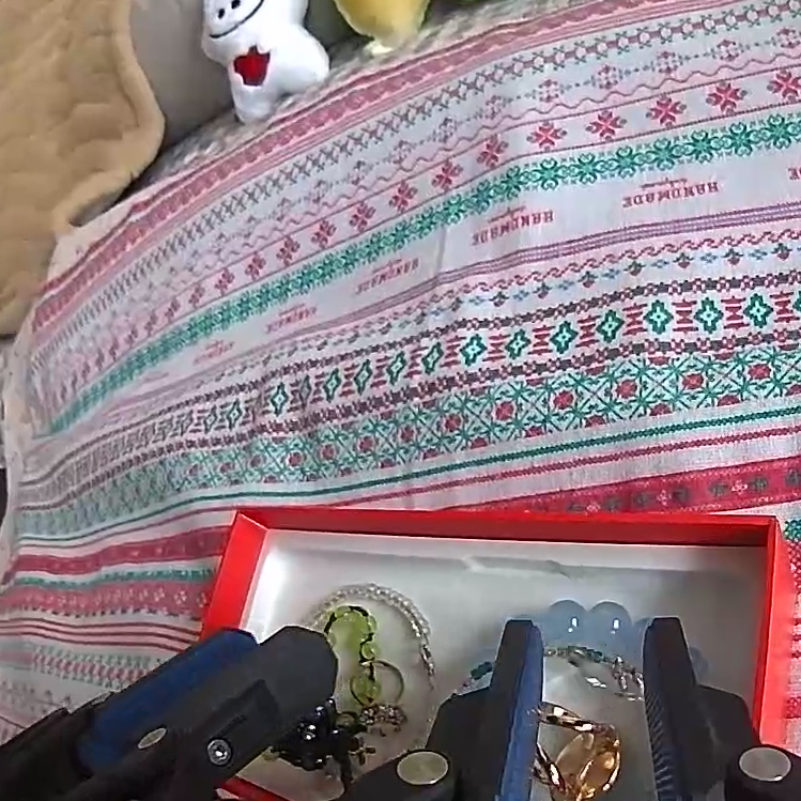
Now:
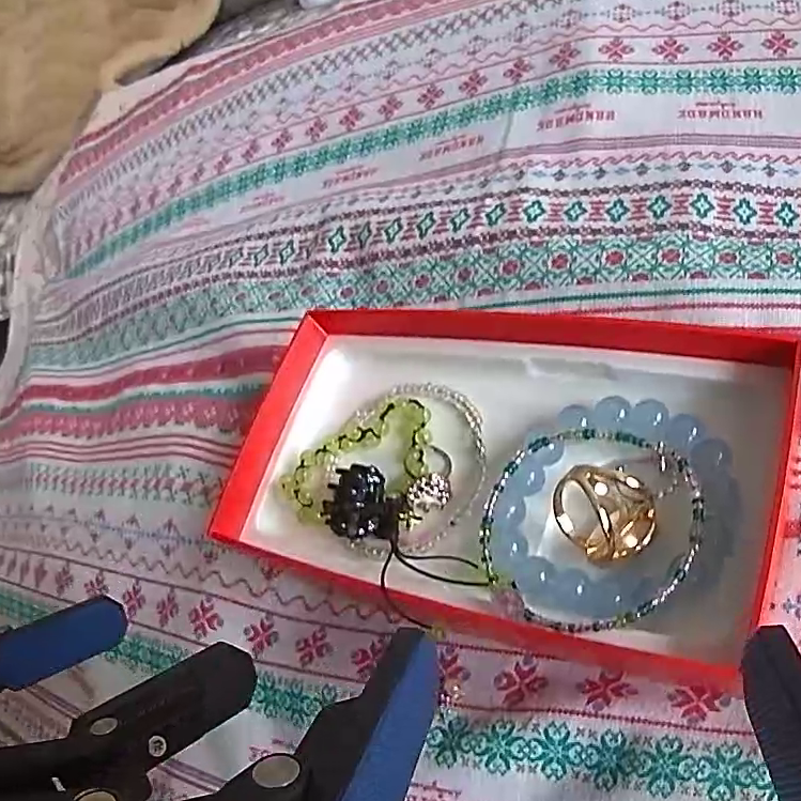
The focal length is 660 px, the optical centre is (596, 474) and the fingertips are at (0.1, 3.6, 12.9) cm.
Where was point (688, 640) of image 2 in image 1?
out of view
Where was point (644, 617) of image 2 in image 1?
out of view
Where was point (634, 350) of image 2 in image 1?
[583, 541]
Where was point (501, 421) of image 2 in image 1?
[448, 634]
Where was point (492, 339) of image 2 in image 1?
[431, 535]
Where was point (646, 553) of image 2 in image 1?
[616, 790]
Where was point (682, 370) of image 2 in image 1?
[639, 562]
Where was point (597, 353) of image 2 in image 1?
[542, 547]
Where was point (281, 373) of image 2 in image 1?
[224, 579]
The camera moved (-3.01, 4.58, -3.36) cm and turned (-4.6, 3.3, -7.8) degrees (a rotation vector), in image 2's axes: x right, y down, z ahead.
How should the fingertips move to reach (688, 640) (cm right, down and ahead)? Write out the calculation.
Match in image 1: out of view, so can't triangulate
Depth by eye ≈ 18.2 cm
Right of the camera = (x − centre x) × depth ÷ focal length = (688 − 596) × 18.2 ÷ 660 = 2.5 cm
Down from the camera = (y − centre y) × depth ÷ focal length = (640 − 474) × 18.2 ÷ 660 = 4.6 cm
Offset = (right, down, depth) − fingertips = (2.5, 4.6, 18.2) − (0.1, 3.6, 12.9) = (2.4, 1.0, 5.3) cm
Between the fingers? no
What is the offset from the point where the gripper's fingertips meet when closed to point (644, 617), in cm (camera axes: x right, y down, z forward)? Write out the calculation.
Match in image 1: out of view, so can't triangulate
Depth by eye ≈ 18.9 cm
Right of the camera = (x − centre x) × depth ÷ focal length = (644 − 596) × 18.9 ÷ 660 = 1.4 cm
Down from the camera = (y − centre y) × depth ÷ focal length = (617 − 474) × 18.9 ÷ 660 = 4.1 cm
Offset = (right, down, depth) − fingertips = (1.4, 4.1, 18.9) − (0.1, 3.6, 12.9) = (1.3, 0.5, 6.0) cm
Between the fingers? no
